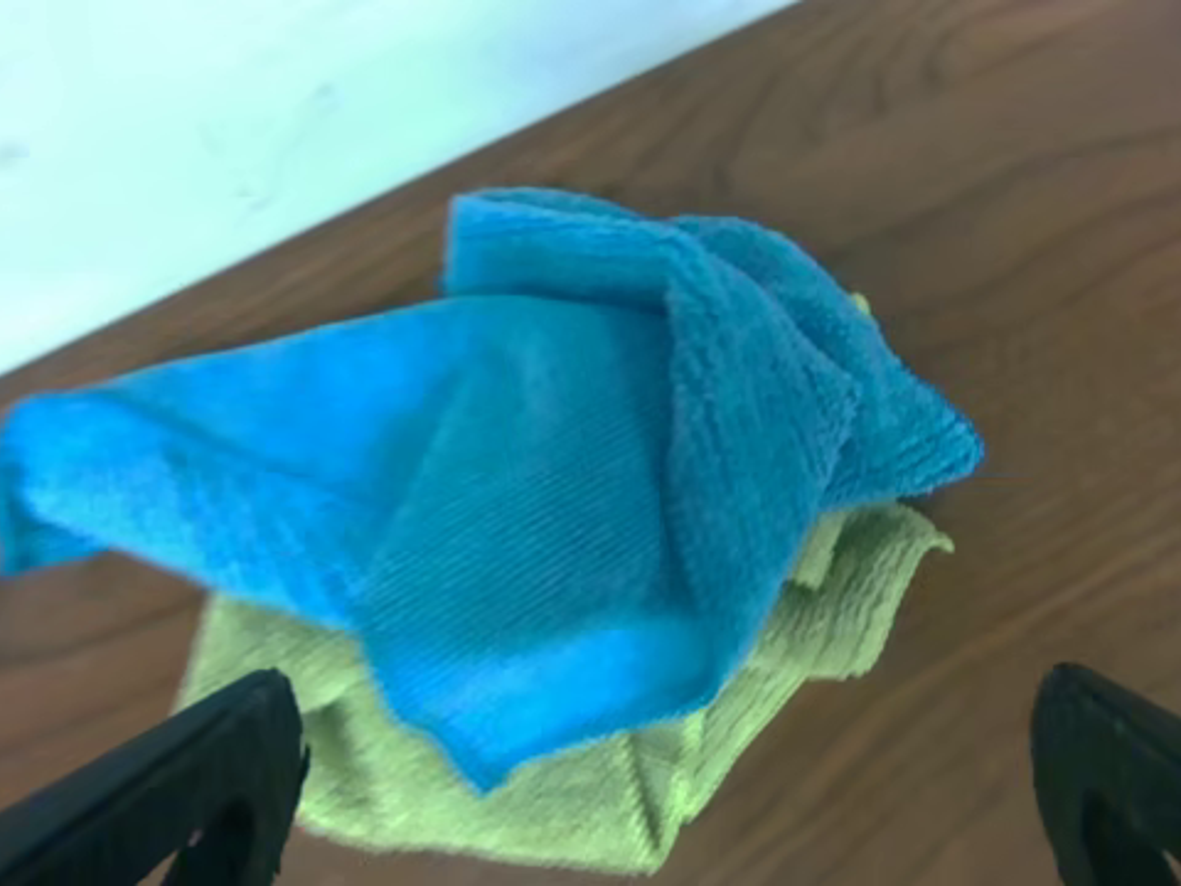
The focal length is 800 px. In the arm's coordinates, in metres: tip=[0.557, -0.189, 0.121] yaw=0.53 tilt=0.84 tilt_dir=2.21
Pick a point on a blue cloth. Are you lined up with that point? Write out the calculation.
Blue cloth: pixel (515, 471)
Spot straight below the gripper: (706, 759)
Offset right in the picture ~ -0.038 m
Offset up in the picture ~ 0.059 m
Picture right, in the arm's axes = (cos(yaw), sin(yaw)) = (cos(0.53), sin(0.53)) = (0.863, 0.506)
Picture up, in the arm's axes = (-sin(yaw), cos(yaw)) = (-0.506, 0.863)
Move = offset right * picture right + offset up * picture up = -0.038 * (0.863, 0.506) + 0.059 * (-0.506, 0.863) = (-0.063, 0.032) m
Target = tip + move = (0.557, -0.189) + (-0.063, 0.032) = (0.494, -0.157) m
Distance to move = sqrt((-0.063)**2 + 0.032**2) = 0.071 m
Lined up (within 0.02 m)? 0.071 >= 0.02, so no
